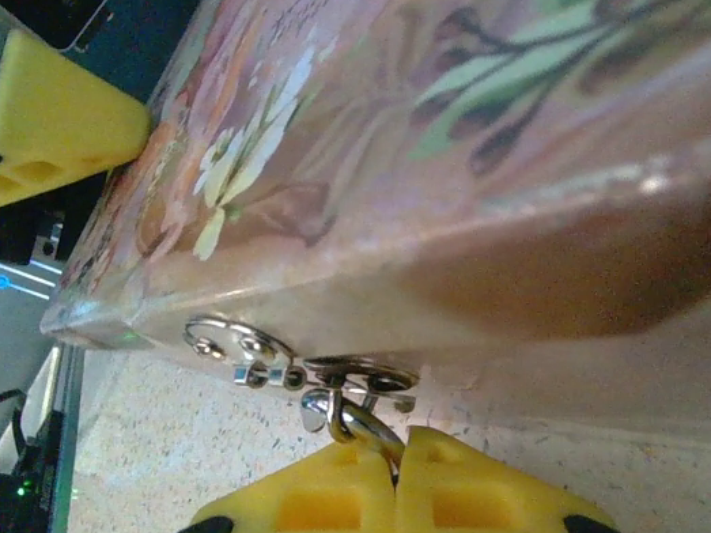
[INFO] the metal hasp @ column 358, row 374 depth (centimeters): 9.1
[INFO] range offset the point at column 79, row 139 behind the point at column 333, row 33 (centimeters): 7.1
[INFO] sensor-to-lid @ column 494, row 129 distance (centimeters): 4.0
